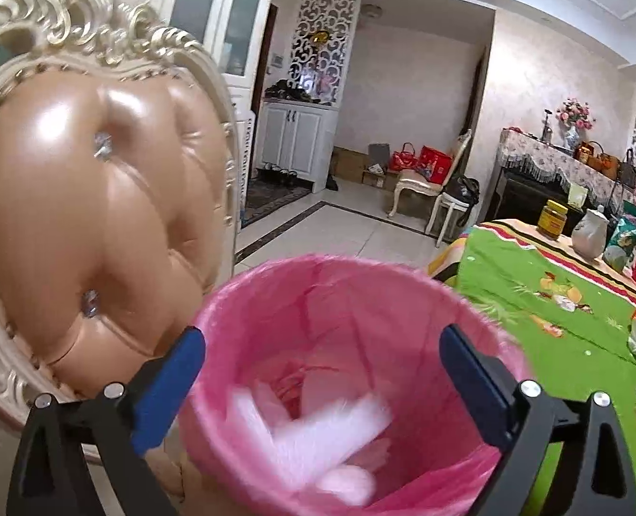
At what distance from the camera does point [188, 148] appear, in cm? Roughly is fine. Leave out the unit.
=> 32
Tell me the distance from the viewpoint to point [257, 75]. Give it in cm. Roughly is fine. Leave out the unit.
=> 269
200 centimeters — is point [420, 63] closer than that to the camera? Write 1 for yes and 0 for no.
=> 0
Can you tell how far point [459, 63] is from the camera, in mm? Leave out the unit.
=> 2825
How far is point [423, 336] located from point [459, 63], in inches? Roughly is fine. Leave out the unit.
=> 157
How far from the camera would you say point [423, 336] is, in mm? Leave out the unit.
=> 268
